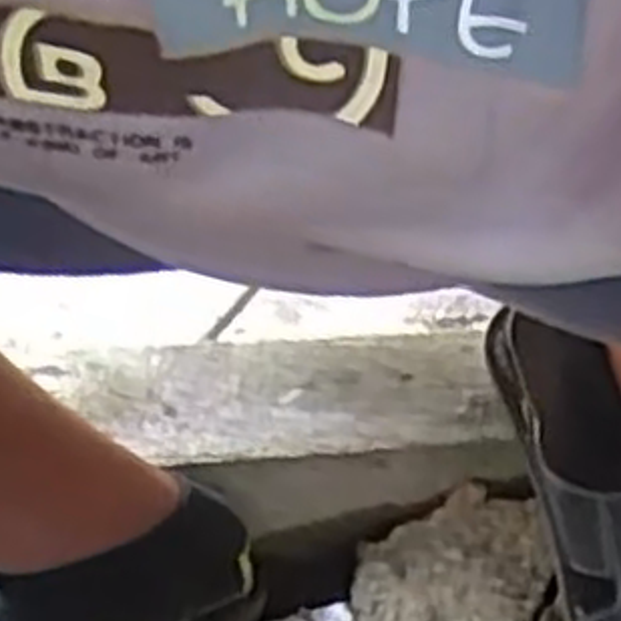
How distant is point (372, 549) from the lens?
707 mm

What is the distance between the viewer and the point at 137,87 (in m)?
0.26

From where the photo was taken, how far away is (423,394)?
728 millimetres

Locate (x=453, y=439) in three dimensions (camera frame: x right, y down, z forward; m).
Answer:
(0.076, 0.069, 0.703)

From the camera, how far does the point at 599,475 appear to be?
1.967 ft

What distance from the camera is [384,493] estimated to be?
712mm

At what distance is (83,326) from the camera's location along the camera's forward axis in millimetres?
1411

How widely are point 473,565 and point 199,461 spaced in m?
0.15

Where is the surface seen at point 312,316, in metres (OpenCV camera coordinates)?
(0.004, 0.008, 1.446)

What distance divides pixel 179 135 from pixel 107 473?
35.9 centimetres

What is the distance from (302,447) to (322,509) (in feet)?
0.12

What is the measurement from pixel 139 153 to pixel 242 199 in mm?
24

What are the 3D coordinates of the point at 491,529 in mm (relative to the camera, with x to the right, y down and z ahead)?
(97, 118, 702)

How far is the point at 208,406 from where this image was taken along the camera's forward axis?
728 millimetres

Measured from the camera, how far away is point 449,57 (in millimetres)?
247

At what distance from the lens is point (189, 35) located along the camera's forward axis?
0.817 ft
